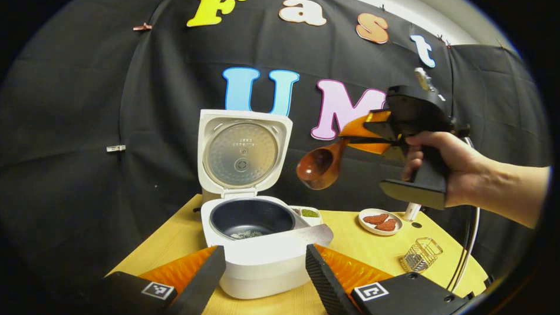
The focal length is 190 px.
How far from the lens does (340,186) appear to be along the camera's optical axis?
2.769 ft

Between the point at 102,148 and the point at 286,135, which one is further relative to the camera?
the point at 102,148

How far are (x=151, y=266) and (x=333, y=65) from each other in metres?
1.030

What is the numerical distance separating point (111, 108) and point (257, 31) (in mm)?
777

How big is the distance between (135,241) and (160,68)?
1.039m

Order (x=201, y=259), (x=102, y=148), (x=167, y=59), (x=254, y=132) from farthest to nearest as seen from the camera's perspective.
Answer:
1. (x=167, y=59)
2. (x=102, y=148)
3. (x=254, y=132)
4. (x=201, y=259)

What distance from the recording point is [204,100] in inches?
28.57

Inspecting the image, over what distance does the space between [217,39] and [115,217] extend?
3.549 feet

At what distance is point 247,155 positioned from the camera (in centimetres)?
47.3

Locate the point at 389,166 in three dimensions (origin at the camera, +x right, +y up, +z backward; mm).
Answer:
(521, -46, -783)

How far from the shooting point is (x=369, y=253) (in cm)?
45.8

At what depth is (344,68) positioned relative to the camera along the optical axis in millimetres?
739

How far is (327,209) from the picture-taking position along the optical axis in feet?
2.855

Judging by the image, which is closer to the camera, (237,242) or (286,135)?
(237,242)

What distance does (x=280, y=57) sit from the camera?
710 millimetres

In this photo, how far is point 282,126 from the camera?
476mm

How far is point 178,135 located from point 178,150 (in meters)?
0.079

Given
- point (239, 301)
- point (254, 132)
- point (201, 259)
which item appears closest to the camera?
point (201, 259)

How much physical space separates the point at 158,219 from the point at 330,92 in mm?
1114

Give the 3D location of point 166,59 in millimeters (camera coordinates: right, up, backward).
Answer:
(-511, 527, -648)

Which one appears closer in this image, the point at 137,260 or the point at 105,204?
the point at 137,260

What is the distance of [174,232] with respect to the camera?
456 mm

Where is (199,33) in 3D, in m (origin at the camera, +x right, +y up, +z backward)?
(-0.355, 0.668, -0.638)
